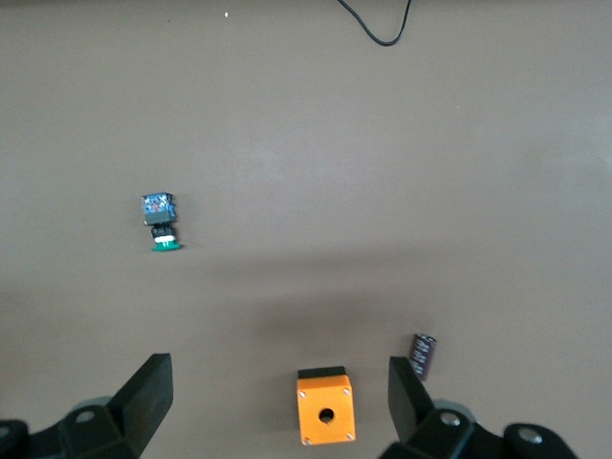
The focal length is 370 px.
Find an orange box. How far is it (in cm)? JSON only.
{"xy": [326, 411], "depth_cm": 50.7}
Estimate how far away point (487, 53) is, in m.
0.529
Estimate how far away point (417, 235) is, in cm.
54.5
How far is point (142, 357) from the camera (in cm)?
54.3
